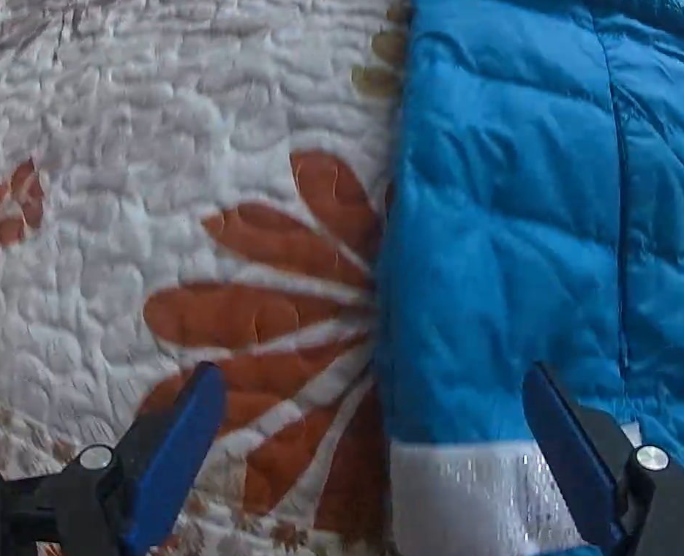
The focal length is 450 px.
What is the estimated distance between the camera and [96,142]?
19.1 centimetres

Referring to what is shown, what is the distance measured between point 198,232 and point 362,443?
104 mm

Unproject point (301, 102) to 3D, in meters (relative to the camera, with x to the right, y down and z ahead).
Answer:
(-0.019, -0.080, 0.194)

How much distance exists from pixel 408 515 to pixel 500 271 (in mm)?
85

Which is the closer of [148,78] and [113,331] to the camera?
[113,331]

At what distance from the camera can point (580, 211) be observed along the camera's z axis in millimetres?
155

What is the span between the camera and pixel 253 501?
0.482 ft

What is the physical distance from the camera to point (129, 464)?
0.076 m

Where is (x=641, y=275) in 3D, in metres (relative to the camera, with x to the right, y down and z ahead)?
(0.119, 0.000, 0.151)

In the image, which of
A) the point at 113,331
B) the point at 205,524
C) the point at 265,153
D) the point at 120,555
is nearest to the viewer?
the point at 120,555

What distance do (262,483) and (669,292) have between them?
0.571 feet

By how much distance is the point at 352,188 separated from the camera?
0.597 ft

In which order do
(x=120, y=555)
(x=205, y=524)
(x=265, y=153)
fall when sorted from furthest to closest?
1. (x=265, y=153)
2. (x=205, y=524)
3. (x=120, y=555)

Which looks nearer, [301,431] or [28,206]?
[301,431]

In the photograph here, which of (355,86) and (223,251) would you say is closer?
(223,251)

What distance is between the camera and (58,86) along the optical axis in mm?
205

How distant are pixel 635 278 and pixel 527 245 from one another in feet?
0.168

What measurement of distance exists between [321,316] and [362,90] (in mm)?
107

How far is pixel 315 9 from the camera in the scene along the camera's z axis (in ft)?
0.698

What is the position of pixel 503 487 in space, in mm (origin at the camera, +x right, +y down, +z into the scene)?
(47, 64, 119)

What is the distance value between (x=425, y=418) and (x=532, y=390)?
0.032 metres

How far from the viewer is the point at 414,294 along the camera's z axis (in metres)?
0.136

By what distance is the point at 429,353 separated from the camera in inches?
5.05
